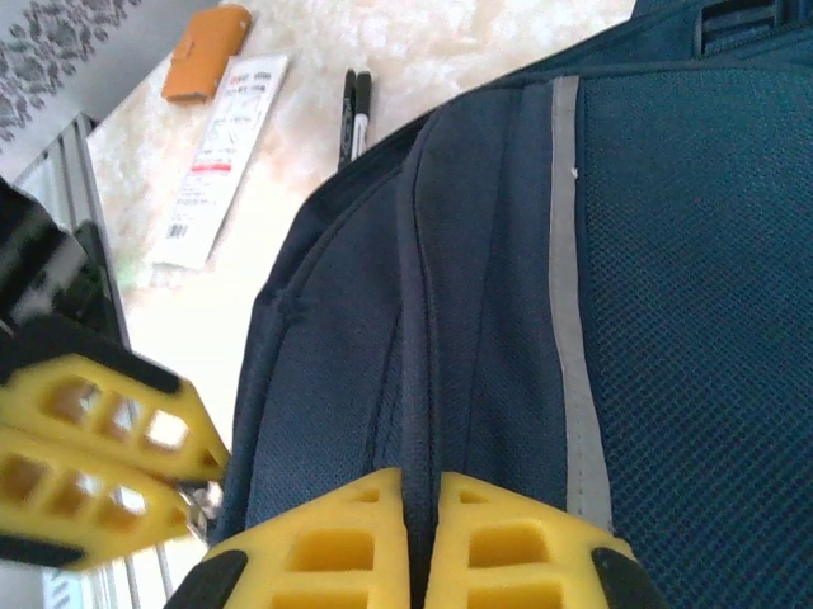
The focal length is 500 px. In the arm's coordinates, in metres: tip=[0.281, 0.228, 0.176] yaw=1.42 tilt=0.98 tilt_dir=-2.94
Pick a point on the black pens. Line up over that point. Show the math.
Black pens: pixel (360, 108)
Going straight down, the gripper lands at: (574, 524)
Gap right in the picture: about -0.113 m
Gap up in the picture: about 0.293 m
Picture right, in the arm's axes = (cos(yaw), sin(yaw)) = (cos(1.42), sin(1.42)) = (0.150, 0.989)
Picture up, in the arm's axes = (-sin(yaw), cos(yaw)) = (-0.989, 0.150)
Move = gap right * picture right + gap up * picture up = -0.113 * (0.150, 0.989) + 0.293 * (-0.989, 0.150) = (-0.307, -0.068) m
Goal = tip + move = (0.281, 0.228) + (-0.307, -0.068) = (-0.026, 0.160) m
Length of the move = sqrt((-0.307)^2 + (-0.068)^2) = 0.314 m
Lined up before the move (within 0.02 m)? 0.314 >= 0.02, so no
